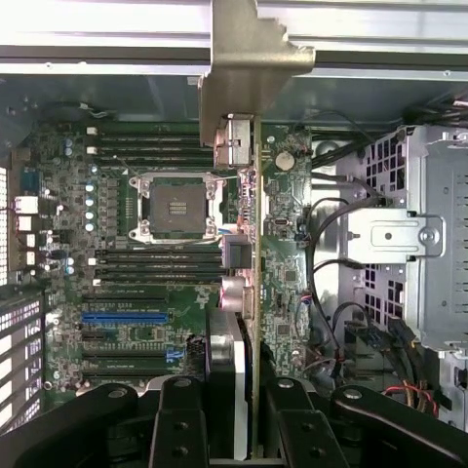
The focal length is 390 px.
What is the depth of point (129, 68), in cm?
25.8
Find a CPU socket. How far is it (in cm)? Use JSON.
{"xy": [178, 204], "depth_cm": 40.8}
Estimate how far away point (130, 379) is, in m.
0.41
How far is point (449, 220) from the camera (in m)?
0.34
